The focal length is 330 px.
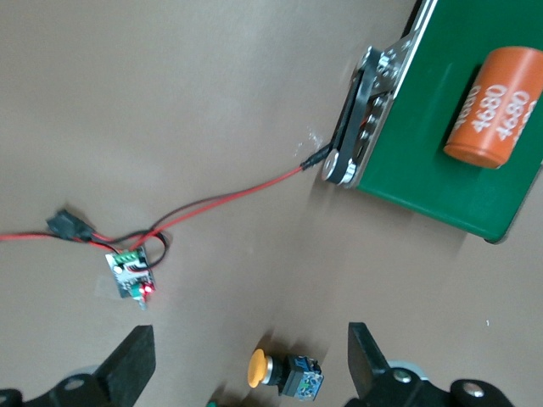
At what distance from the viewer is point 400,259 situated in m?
0.368

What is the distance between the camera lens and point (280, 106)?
322 millimetres

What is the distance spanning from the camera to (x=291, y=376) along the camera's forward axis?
352 mm

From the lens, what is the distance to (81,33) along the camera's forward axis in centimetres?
29.1

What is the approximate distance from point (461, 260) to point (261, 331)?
0.242 meters

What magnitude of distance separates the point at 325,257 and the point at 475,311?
202 mm

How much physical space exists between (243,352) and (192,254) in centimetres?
13.0

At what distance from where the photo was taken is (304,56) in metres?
0.314

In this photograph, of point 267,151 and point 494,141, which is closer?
point 494,141

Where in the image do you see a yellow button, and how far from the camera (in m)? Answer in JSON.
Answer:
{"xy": [284, 373], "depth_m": 0.355}

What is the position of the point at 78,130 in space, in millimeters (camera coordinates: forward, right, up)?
(307, -184, 73)

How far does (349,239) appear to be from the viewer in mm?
357

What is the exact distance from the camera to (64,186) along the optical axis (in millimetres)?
316

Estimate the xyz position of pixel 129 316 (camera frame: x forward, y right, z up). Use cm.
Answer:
(34.9, -15.5, -11.7)

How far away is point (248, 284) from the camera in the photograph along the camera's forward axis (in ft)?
1.168

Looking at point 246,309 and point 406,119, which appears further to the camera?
point 246,309

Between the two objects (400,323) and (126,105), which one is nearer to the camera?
(126,105)

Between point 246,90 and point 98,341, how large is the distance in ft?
1.005
